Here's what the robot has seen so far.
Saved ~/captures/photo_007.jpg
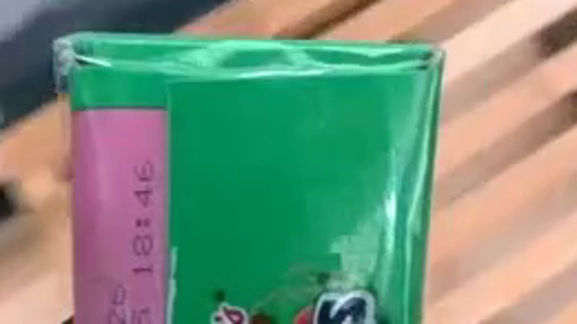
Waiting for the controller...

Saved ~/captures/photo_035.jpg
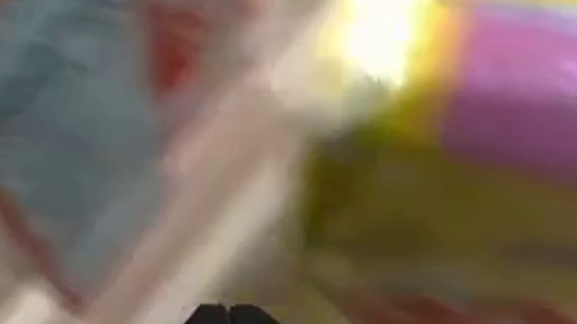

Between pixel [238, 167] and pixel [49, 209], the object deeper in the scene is pixel [238, 167].
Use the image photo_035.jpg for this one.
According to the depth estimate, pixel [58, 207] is 12.8 cm from the camera.
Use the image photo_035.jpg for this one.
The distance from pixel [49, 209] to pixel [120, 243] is 4.7 cm.
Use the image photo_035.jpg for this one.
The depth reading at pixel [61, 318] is 17.0 cm.
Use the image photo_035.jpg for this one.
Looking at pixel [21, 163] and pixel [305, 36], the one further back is pixel [305, 36].
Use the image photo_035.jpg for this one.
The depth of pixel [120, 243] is 17.1 cm.
